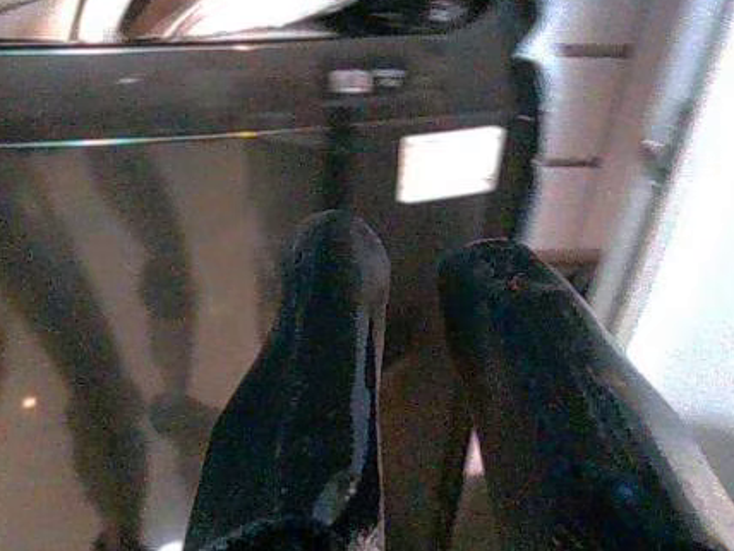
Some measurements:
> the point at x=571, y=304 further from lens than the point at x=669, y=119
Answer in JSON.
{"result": false}
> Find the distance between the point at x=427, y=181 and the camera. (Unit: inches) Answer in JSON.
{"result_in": 16.5}
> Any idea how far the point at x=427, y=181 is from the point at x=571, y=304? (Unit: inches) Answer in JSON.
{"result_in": 13.7}
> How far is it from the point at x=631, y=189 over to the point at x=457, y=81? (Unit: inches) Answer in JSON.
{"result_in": 4.7}
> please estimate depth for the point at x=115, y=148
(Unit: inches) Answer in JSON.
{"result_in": 15.3}
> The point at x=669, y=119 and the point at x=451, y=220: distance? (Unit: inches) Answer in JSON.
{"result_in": 5.5}
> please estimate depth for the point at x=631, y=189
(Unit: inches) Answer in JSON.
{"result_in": 15.9}
